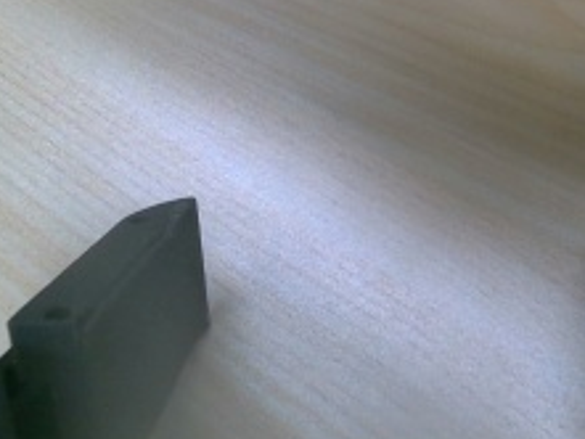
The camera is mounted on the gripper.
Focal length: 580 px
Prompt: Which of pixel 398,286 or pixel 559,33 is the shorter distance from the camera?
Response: pixel 398,286

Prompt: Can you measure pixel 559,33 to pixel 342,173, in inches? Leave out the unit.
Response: 2.5

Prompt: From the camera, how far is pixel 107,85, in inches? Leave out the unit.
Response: 5.3

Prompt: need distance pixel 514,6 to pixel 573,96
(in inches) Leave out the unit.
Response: 1.1

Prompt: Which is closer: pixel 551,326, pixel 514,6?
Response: pixel 551,326

